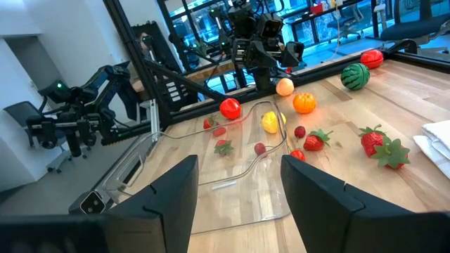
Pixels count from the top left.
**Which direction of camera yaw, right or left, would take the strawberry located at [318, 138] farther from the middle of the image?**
left

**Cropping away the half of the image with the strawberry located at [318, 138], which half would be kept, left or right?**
left

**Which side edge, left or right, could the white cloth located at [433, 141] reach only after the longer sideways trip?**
left

